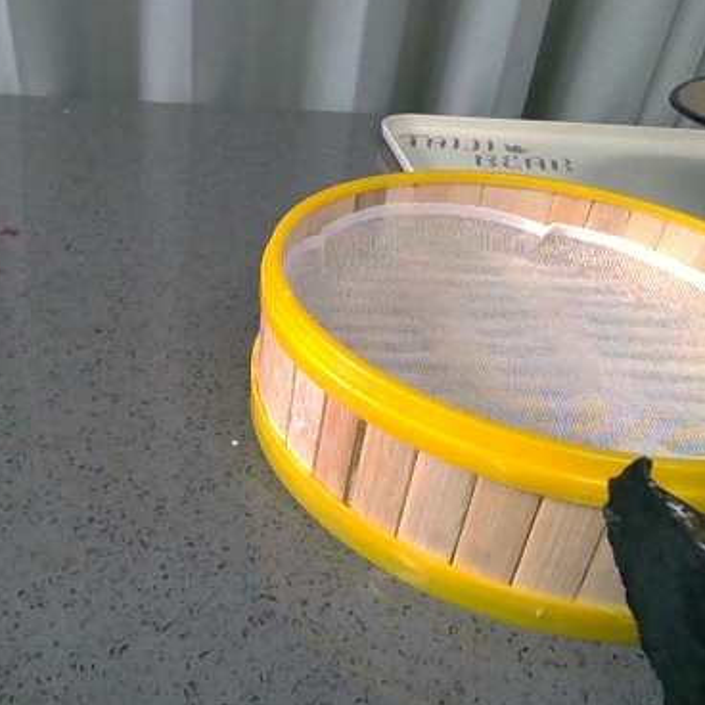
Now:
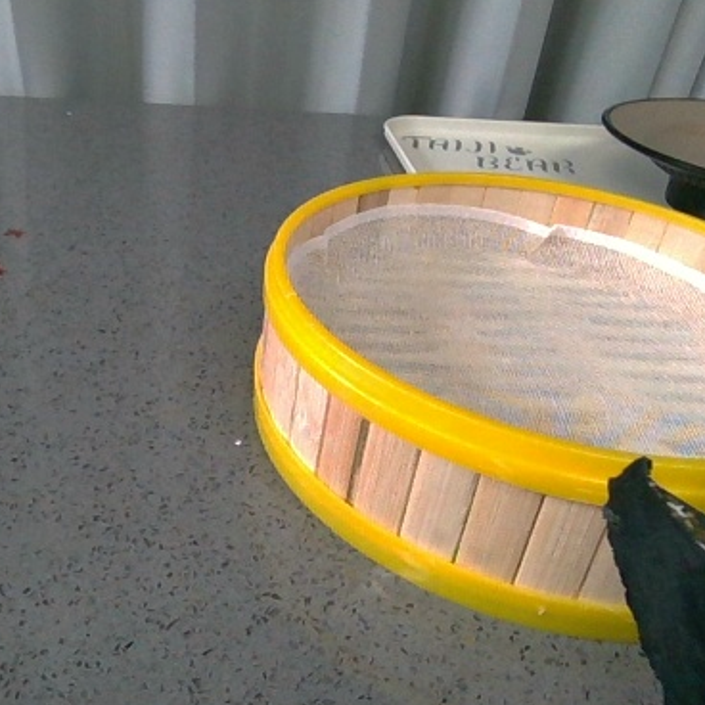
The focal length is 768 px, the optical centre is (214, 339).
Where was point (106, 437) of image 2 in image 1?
[102, 438]
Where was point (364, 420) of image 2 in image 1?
[361, 421]
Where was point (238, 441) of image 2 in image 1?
[235, 441]
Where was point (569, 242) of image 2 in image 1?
[567, 240]
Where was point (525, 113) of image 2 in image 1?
[524, 111]
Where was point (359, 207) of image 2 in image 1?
[356, 206]
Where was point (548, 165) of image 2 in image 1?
[546, 163]
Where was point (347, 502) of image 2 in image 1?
[344, 503]
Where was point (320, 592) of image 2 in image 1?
[317, 594]
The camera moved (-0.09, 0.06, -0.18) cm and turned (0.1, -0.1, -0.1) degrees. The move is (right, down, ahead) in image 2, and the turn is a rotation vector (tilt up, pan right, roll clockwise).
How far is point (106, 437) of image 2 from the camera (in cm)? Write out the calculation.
Same point in image 1: (102, 438)
Lens distortion: small
Without the rotation = (102, 438) rotated by (-0.1, 0.1, 0.1) degrees = (103, 439)
Shift in x = 103 − 106 = -3 px, too small to triangulate
Depth ≈ 29.8 cm
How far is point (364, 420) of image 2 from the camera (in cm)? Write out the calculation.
Same point in image 1: (361, 421)
Lens distortion: small
Without the rotation = (361, 421) rotated by (-0.1, 0.1, 0.1) degrees = (362, 423)
Shift in y = 423 − 420 = 3 px, too small to triangulate
Depth ≈ 23.0 cm
